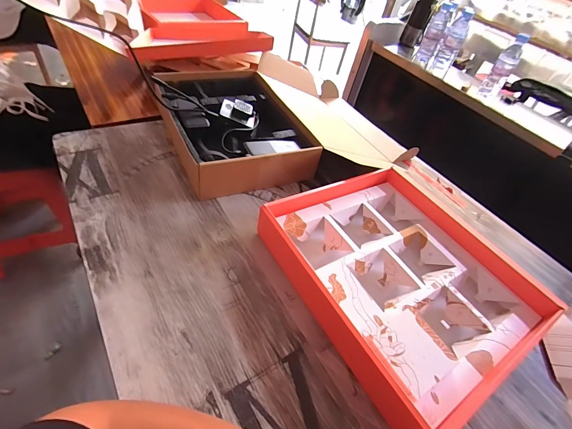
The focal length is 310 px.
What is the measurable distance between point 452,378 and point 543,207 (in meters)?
0.999

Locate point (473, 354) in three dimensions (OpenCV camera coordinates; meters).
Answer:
(0.254, 0.189, 0.416)

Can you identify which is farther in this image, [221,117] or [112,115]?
[112,115]

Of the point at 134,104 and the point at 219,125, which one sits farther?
the point at 134,104

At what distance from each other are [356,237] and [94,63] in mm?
913

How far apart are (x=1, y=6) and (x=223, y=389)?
7.390 feet

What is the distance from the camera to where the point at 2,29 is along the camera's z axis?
163.7 centimetres

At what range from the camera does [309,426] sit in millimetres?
359

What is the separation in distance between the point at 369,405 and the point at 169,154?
1.912 feet

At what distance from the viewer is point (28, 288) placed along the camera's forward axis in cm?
115.1

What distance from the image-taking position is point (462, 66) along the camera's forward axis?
121.8cm

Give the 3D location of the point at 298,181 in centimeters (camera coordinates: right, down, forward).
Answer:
(2.8, -7.1, 67.4)

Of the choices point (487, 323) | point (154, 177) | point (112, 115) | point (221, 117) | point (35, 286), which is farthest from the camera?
point (35, 286)

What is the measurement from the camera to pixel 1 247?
1.150 meters

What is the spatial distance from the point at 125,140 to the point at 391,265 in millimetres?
600

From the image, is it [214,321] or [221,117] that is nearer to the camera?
[214,321]

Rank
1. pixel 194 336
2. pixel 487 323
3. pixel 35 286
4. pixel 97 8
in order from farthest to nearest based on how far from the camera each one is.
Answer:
pixel 35 286
pixel 97 8
pixel 487 323
pixel 194 336

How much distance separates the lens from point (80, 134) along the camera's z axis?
65.6 cm

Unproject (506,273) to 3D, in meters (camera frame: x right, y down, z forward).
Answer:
(0.376, 0.100, 0.523)

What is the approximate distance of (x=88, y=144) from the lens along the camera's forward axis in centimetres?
64.0

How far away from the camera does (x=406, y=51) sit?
1274 millimetres

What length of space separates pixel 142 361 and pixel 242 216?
280 mm

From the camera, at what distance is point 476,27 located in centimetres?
127.4
